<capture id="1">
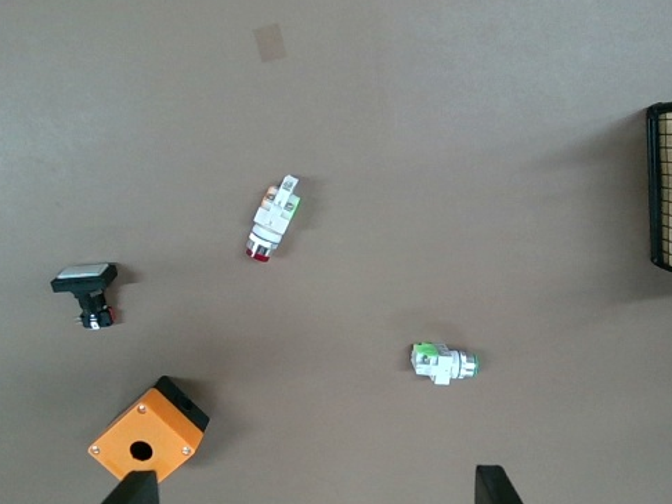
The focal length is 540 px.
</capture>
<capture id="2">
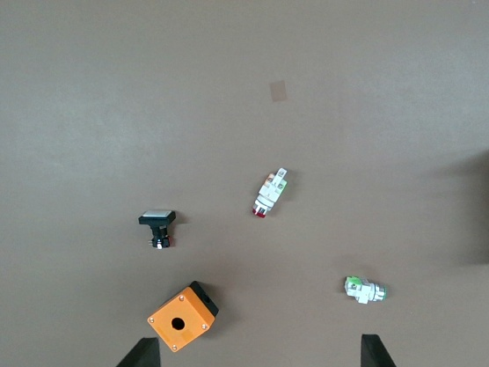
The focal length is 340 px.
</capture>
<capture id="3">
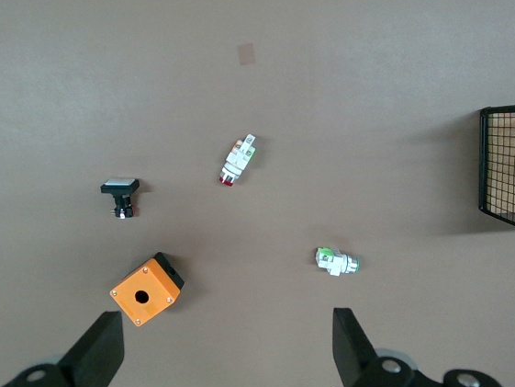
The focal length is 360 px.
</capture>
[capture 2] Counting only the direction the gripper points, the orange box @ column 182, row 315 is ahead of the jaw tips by 0.36 meters.
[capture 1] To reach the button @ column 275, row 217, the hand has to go left.
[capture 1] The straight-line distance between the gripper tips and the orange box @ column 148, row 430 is 0.39 meters.
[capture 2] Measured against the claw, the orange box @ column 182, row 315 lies left.
